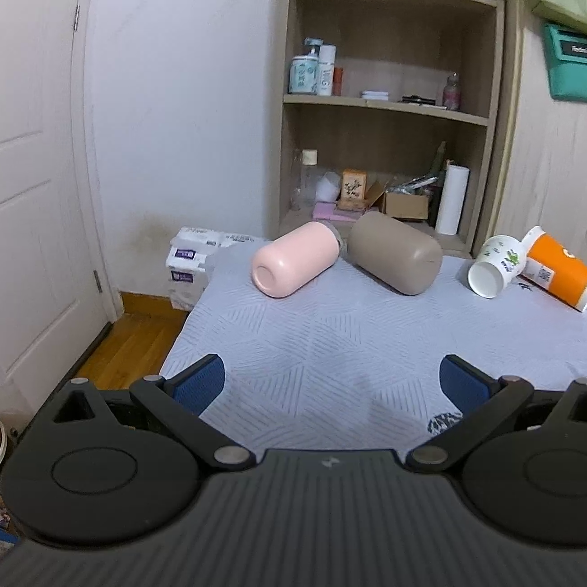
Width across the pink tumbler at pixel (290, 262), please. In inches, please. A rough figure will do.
2 in

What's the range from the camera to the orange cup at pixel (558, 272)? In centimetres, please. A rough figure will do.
40 cm

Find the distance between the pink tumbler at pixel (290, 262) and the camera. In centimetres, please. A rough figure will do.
36 cm

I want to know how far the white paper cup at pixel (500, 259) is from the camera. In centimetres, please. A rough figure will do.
39 cm

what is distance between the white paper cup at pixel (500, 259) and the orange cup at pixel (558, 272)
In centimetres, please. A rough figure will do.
11 cm

